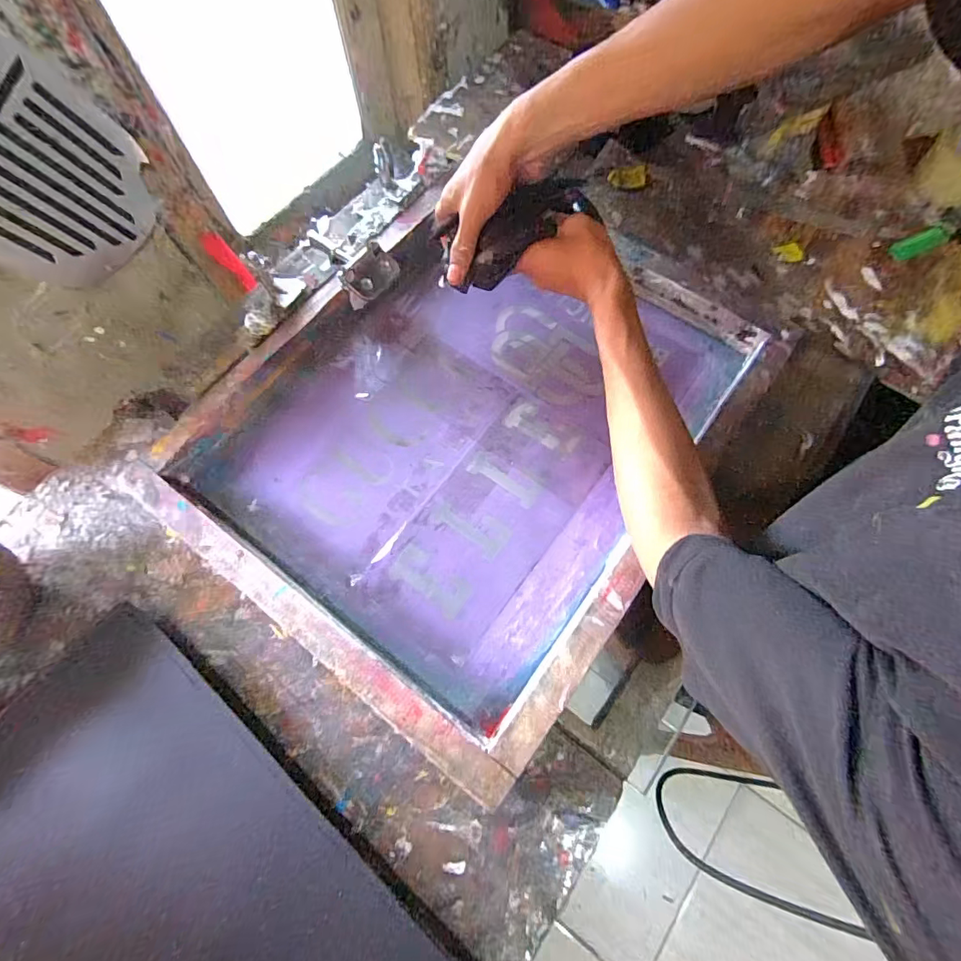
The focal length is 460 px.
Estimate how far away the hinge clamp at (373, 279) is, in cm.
52.5
